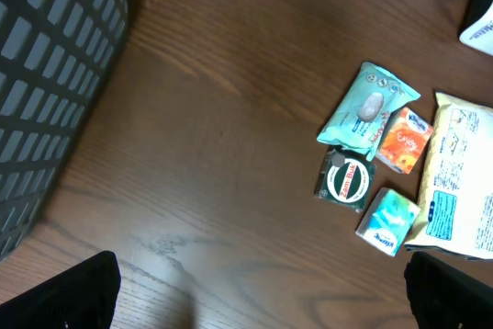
Does the small orange packet located at (409, 131) lie on the left-hand or right-hand side of the gripper?

right

How far ahead of the fingertips, in the direction they point, is the small orange packet located at (409, 131)? No need to be exact.

290 mm

